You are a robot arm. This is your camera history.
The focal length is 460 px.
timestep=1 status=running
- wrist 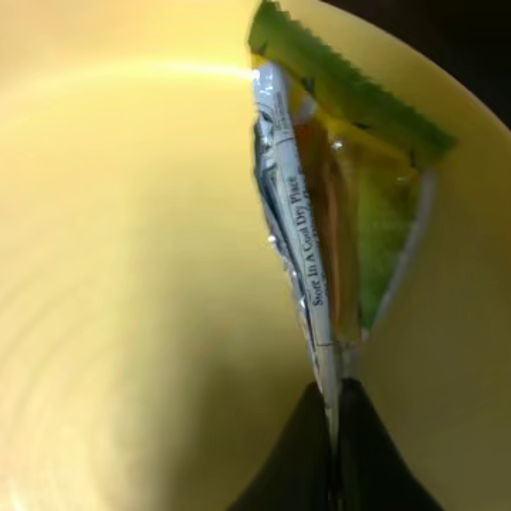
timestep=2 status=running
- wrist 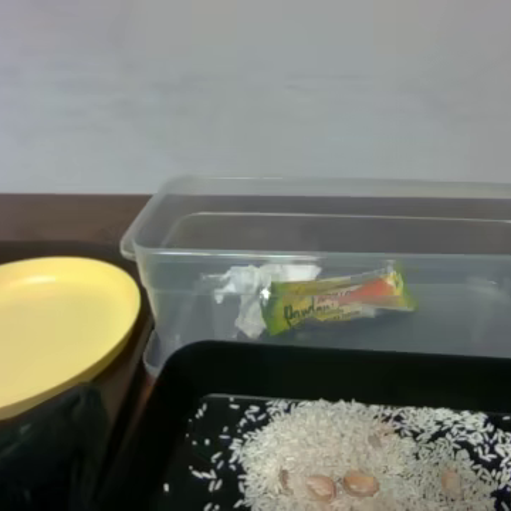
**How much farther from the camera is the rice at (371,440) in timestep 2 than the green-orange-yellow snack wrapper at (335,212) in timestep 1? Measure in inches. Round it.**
7

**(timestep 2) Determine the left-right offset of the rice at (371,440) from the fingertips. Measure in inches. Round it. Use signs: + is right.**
1

